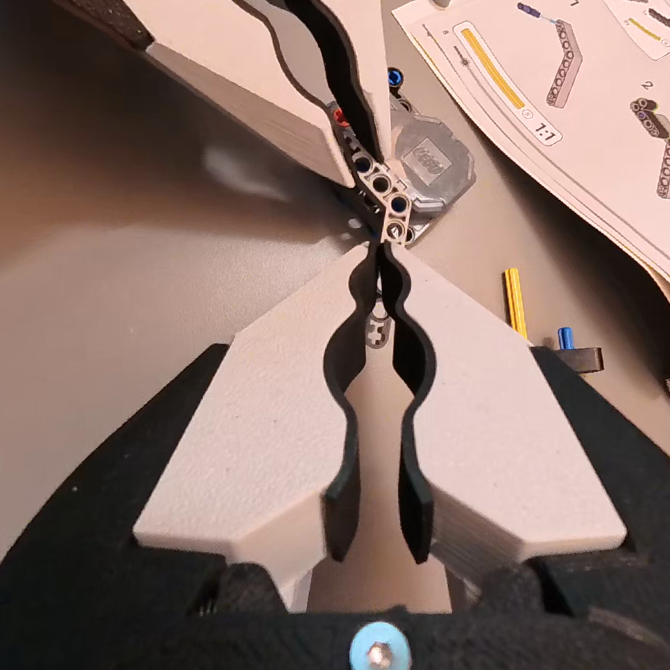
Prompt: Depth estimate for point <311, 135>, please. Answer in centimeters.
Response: ~13.2 centimeters

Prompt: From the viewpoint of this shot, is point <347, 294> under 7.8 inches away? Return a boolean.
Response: True

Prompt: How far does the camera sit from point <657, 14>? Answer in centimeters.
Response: ~21.6 centimeters

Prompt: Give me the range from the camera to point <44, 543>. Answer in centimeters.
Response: ~6.9 centimeters

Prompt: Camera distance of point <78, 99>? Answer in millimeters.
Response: ~168 millimeters

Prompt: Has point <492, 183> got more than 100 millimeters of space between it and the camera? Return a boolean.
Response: True

